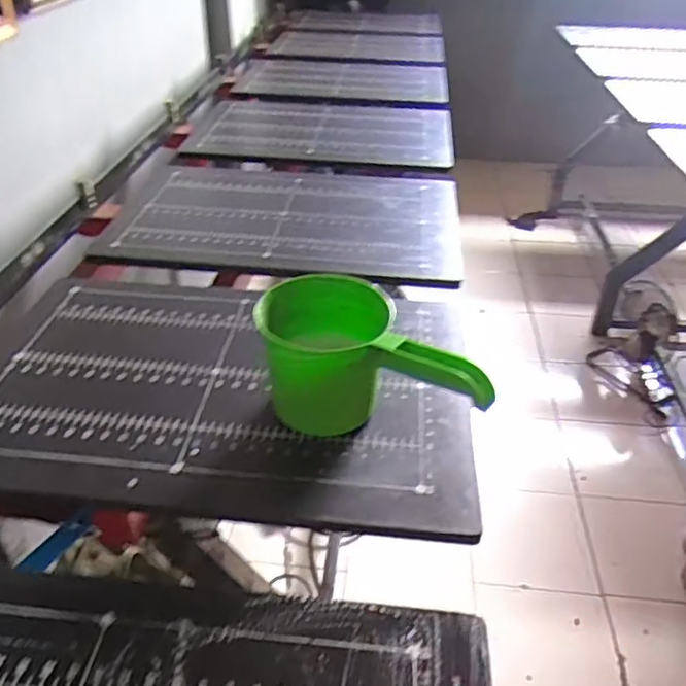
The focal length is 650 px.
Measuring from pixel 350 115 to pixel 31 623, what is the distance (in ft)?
4.877

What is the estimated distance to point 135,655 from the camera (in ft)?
1.650

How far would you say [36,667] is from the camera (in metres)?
0.494

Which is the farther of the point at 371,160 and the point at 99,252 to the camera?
the point at 371,160

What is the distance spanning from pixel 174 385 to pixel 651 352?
2.100 m

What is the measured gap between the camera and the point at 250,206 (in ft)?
3.997

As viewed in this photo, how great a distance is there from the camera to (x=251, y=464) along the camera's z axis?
671 millimetres

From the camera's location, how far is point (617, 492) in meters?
1.871

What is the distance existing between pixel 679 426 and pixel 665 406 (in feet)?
0.262

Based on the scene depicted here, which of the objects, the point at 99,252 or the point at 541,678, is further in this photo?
the point at 541,678

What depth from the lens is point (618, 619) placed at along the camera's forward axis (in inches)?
60.48

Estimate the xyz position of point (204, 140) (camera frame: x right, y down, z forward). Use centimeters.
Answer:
(-33.1, -48.3, 154.1)

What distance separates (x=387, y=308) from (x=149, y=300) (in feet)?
1.368

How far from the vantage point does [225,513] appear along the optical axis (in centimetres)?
62.5

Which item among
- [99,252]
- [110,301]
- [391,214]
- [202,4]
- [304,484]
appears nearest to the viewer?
[304,484]

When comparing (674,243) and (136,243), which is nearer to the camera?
(136,243)

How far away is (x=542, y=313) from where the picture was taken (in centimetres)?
266.7

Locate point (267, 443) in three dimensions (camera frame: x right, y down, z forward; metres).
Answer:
(-0.083, 0.109, 0.703)

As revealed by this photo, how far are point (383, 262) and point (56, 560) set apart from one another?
24.71 inches

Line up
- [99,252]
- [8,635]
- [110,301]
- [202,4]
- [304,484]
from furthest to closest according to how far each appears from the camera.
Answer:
[202,4]
[99,252]
[110,301]
[304,484]
[8,635]

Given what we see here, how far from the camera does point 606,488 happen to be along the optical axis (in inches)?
74.09

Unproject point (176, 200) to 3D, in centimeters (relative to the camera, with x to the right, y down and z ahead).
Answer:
(-32.1, -27.5, 124.5)

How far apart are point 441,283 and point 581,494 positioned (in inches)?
45.51
